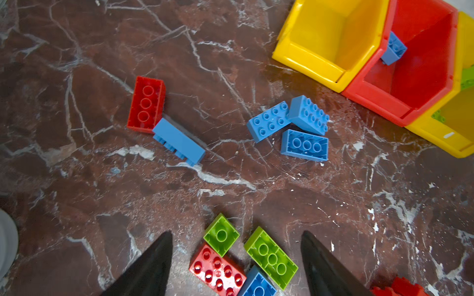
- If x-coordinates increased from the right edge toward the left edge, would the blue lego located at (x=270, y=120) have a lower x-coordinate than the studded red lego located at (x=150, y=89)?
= yes
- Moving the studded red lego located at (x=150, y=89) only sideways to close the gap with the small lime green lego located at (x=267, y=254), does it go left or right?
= right
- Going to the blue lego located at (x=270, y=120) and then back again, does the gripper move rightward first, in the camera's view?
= yes
